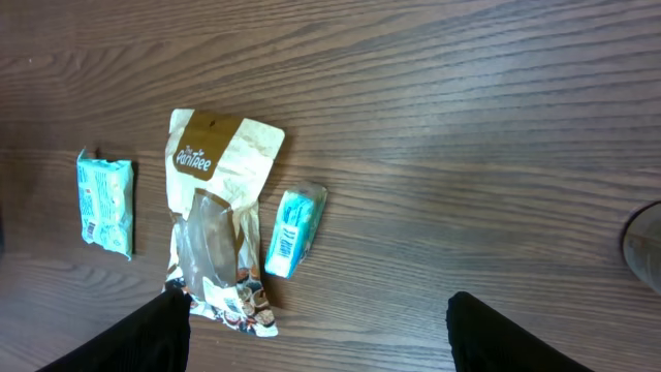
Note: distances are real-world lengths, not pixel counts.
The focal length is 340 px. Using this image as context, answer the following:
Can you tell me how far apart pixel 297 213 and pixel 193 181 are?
0.105 meters

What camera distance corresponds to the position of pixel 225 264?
1.015 feet

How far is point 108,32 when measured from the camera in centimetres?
38.5

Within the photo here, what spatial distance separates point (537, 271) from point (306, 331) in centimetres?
22.1

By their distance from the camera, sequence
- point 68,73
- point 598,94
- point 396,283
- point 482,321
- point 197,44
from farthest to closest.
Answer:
point 68,73
point 197,44
point 396,283
point 598,94
point 482,321

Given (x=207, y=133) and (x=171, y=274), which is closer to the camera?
(x=207, y=133)

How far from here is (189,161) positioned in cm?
30.8

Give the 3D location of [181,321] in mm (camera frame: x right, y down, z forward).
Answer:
(-39, 37, 89)

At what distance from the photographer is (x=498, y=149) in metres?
0.257

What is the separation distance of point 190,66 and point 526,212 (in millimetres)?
343

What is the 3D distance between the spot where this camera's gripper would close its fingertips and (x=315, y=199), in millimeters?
189

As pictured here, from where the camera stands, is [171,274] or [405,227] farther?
[171,274]

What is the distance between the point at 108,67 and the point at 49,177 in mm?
196

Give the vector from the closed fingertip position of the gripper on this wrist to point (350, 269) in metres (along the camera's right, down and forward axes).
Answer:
(0.022, 0.045, 0.222)

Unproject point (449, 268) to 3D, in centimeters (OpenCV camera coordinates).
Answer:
(10.4, 7.1, 28.3)

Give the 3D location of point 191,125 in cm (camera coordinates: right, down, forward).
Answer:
(-13.4, -5.8, 33.0)

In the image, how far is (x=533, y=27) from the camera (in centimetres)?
23.8

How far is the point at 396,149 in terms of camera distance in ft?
0.936

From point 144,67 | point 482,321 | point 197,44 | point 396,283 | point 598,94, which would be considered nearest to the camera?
point 482,321

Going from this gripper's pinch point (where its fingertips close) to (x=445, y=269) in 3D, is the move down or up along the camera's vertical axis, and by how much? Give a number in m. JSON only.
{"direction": "down", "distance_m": 0.038}

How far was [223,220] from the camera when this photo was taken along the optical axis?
0.315 metres

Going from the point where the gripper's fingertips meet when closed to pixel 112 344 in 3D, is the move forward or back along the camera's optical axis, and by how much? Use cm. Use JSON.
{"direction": "back", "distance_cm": 3.2}

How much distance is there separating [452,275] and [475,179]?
8.4cm

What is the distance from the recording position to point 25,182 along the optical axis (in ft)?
1.590

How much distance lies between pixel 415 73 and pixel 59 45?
44.3 centimetres

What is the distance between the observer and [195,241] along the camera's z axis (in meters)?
0.320
